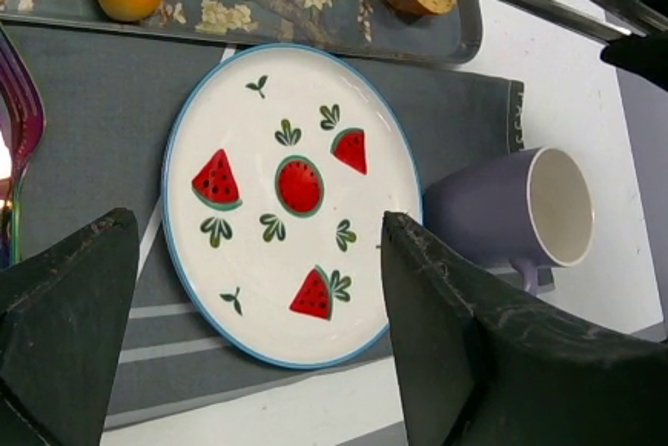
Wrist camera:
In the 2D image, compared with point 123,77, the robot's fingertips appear lower.
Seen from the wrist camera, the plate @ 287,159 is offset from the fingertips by 10 mm to the right.
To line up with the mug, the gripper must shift right.
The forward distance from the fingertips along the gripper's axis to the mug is 139 mm.
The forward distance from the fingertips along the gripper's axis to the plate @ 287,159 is 169 mm.
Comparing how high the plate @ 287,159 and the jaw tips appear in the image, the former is higher.
